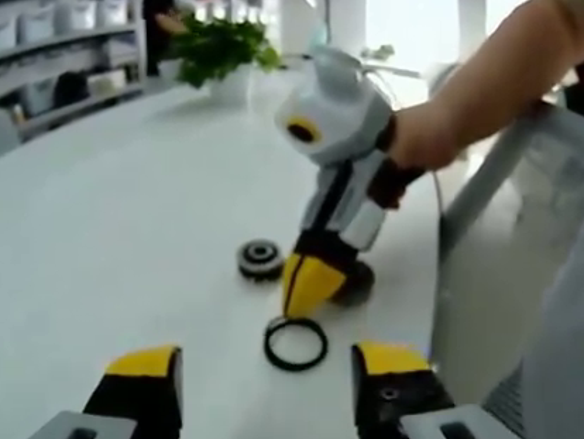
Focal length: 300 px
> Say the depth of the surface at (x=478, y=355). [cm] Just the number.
102.7
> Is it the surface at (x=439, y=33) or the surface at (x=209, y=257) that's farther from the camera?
surface at (x=439, y=33)
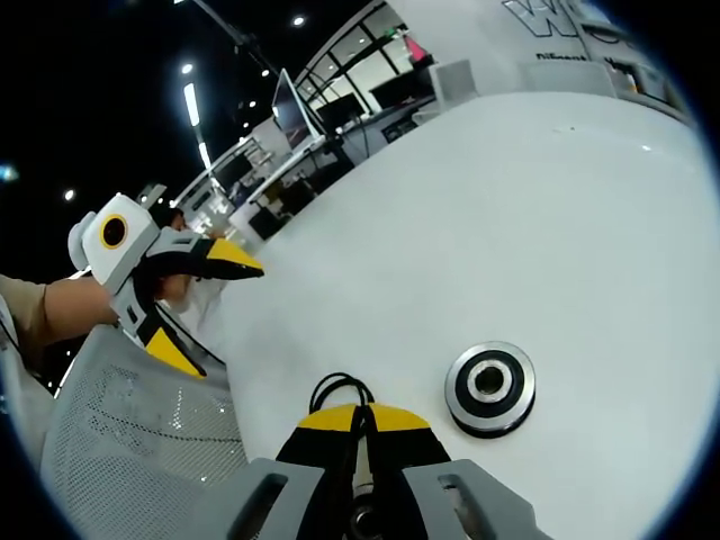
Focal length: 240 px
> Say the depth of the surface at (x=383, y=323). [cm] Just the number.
16.9
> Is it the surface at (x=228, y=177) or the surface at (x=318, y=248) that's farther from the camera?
surface at (x=228, y=177)
